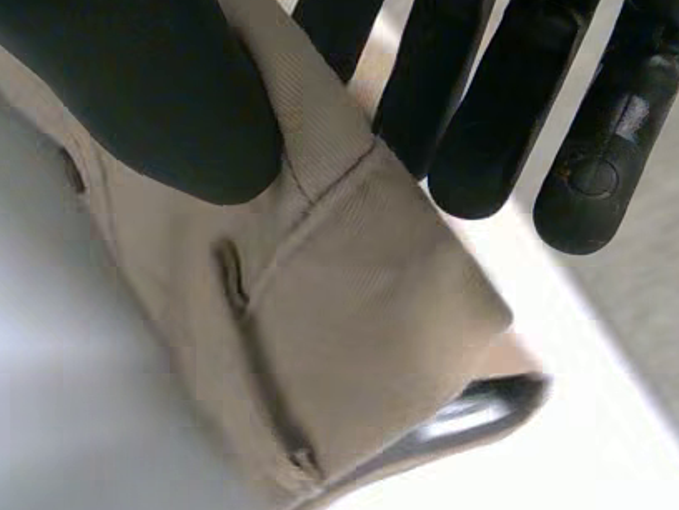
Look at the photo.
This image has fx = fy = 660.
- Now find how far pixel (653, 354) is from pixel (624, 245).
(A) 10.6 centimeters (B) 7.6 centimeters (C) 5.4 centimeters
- (A)
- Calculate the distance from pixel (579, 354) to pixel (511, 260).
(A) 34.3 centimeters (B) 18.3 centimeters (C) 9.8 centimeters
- (C)
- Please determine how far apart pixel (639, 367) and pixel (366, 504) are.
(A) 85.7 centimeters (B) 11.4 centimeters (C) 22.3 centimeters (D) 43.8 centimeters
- (D)
